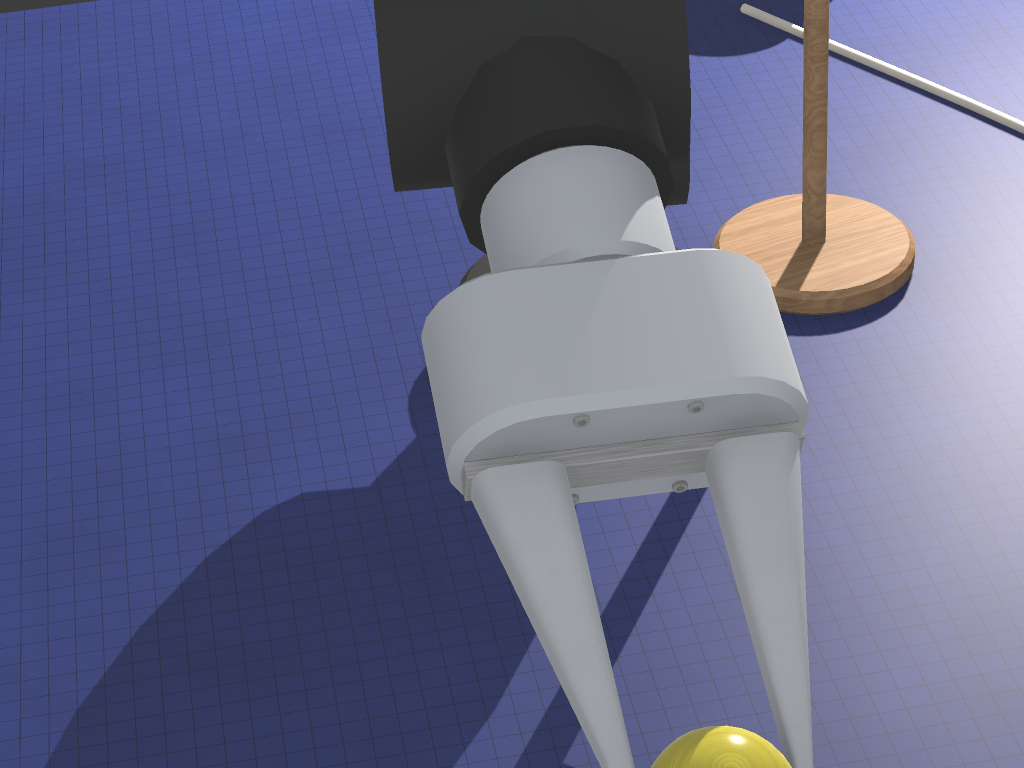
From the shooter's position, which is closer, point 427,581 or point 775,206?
point 427,581

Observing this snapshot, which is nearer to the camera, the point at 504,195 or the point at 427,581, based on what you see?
the point at 504,195

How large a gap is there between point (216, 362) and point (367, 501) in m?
0.14

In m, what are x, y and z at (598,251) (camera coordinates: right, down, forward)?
(0.026, -0.040, 0.682)

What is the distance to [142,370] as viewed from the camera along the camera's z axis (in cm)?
112.1

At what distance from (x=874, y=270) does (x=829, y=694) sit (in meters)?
0.30

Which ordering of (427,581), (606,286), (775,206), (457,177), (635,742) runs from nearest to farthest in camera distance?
(606,286)
(457,177)
(635,742)
(427,581)
(775,206)

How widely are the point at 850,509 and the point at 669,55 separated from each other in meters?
0.33

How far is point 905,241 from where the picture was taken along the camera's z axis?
1.15 m

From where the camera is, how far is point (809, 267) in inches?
44.58

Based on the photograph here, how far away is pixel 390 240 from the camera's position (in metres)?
1.21

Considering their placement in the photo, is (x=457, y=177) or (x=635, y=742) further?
(x=635, y=742)

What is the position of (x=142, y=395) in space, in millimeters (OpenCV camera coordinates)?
(-181, 6, 1103)

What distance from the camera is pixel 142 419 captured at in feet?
3.56

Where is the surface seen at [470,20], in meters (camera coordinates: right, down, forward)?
(-0.013, -0.117, 0.723)

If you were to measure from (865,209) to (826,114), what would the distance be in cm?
8.4

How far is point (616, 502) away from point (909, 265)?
22.8 centimetres

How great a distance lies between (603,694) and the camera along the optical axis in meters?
0.62

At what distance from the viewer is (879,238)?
115.1 cm

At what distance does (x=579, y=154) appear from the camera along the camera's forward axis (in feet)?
2.30

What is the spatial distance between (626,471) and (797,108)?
2.203ft

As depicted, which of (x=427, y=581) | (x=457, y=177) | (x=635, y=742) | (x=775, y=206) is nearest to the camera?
(x=457, y=177)

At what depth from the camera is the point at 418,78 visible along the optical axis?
72.5 cm
